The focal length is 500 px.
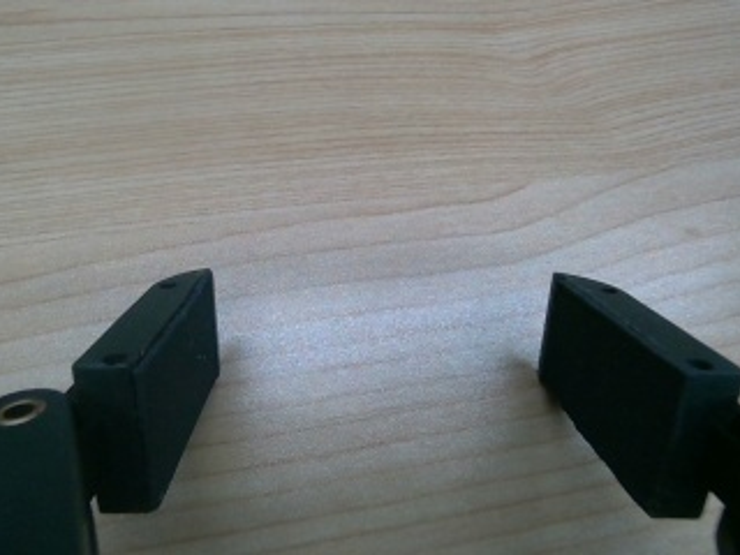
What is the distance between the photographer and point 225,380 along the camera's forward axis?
0.104 m

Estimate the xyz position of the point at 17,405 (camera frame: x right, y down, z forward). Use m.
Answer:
(-0.044, 0.016, 0.059)

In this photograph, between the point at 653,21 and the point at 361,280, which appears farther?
the point at 653,21

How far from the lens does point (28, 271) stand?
0.112 m

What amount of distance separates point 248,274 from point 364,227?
3.0cm

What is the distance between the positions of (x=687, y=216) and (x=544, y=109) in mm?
47

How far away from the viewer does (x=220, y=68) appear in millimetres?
149

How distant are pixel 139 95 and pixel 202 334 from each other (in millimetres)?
95

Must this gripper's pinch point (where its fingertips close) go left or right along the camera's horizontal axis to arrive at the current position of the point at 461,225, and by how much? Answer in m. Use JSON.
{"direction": "right", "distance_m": 0.021}

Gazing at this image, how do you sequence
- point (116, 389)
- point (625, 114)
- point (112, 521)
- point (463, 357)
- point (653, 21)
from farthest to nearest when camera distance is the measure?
point (653, 21)
point (625, 114)
point (463, 357)
point (112, 521)
point (116, 389)

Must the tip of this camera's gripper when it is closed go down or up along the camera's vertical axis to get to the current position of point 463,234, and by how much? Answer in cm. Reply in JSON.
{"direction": "up", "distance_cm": 1.8}

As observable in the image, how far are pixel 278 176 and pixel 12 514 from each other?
0.099 m

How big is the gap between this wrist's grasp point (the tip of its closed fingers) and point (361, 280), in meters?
0.008

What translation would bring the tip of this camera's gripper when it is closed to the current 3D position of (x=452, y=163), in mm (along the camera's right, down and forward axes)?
(21, -38, 23)

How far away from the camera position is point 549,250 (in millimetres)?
125

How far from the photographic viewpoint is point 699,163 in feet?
0.466

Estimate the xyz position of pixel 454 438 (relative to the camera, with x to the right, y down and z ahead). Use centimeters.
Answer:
(1.7, 3.2, 10.1)

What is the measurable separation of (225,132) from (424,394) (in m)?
0.088

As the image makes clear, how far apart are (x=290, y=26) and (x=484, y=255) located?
0.100 m

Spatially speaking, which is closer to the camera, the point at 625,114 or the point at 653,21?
the point at 625,114

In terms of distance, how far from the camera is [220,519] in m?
0.091

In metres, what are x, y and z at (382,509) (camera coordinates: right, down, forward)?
(0.002, 0.043, 0.094)

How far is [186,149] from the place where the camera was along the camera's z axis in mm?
133

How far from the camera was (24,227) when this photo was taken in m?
0.118

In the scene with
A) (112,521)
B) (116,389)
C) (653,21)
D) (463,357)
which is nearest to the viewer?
(116,389)

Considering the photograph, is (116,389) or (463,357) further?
(463,357)

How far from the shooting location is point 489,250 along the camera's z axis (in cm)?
12.4
